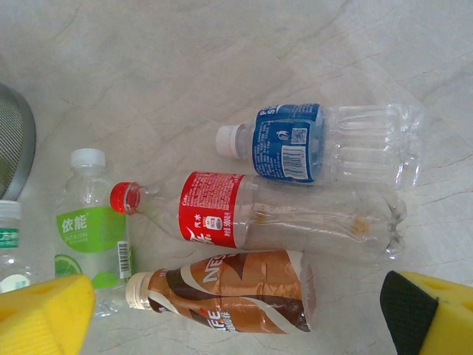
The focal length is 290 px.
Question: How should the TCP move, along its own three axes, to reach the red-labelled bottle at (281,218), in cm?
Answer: Right: 3.8 cm, down: 6.5 cm and forward: 13.6 cm

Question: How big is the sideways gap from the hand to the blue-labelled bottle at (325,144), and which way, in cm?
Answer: Right: 6.5 cm

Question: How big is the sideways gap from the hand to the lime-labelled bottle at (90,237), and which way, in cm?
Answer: Left: 12.8 cm

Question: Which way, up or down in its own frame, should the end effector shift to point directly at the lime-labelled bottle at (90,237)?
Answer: Down

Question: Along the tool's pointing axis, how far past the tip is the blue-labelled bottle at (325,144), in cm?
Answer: About 13.2 cm

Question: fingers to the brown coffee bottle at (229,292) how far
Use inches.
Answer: About 5.0 in

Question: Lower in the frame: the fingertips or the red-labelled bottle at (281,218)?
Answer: The fingertips

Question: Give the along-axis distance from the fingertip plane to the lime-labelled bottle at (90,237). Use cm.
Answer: About 13.8 cm

